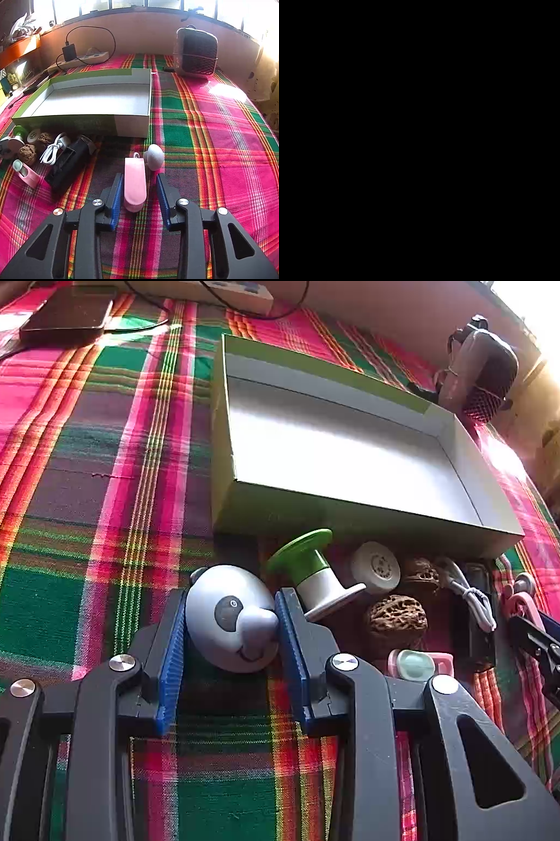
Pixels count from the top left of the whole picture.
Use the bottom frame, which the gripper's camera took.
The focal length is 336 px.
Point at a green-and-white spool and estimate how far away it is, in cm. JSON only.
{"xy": [309, 573], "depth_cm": 12.9}
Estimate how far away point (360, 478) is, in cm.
21.3
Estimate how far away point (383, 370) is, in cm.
38.2
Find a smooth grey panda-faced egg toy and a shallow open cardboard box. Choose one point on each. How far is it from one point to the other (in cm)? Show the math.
Smooth grey panda-faced egg toy: at (232, 615), depth ≈ 10.8 cm
Shallow open cardboard box: at (340, 447), depth ≈ 22.6 cm
Gap in the image plane ≈ 11.2 cm
Depth gap = 22.6 - 10.8 = 11.8 cm
Distance = √(gap in the image plane² + depth gap²) = √(11.2² + 11.8²) = 16.3 cm
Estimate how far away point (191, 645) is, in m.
0.123
